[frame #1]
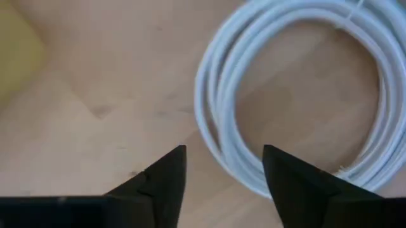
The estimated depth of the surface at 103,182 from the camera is 14.9cm.
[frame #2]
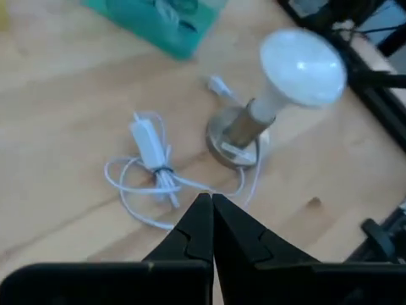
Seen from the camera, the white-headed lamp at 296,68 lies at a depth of 27.0cm.
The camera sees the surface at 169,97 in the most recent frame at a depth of 41.2cm.
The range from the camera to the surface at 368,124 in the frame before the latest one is 13.1cm.
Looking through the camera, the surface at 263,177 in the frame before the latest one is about 13.1cm away.
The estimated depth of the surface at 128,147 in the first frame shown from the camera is 14.2cm.
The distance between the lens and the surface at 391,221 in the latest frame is 45.3cm.
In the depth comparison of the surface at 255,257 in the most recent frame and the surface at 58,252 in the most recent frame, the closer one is the surface at 255,257 in the most recent frame.
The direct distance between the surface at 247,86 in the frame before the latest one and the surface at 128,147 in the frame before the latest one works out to 9.0cm.
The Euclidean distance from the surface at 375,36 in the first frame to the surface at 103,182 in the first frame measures 19.4cm.
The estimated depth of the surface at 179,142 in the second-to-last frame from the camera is 13.9cm.
